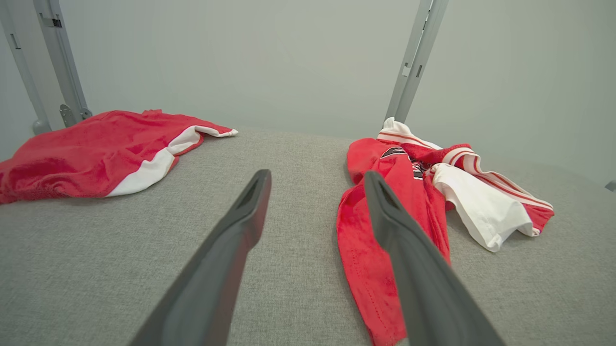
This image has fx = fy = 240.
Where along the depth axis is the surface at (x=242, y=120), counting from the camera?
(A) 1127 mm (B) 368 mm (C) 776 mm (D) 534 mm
(C)
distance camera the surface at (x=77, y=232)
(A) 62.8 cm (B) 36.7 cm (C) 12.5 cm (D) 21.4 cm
(D)
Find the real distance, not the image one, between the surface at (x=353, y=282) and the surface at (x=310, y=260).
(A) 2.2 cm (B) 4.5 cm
(B)
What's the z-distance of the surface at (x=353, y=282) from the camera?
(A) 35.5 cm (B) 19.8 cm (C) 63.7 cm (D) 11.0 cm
(B)
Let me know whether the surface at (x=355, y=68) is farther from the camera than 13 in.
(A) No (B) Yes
(B)
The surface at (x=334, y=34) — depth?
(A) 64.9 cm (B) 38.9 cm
(A)
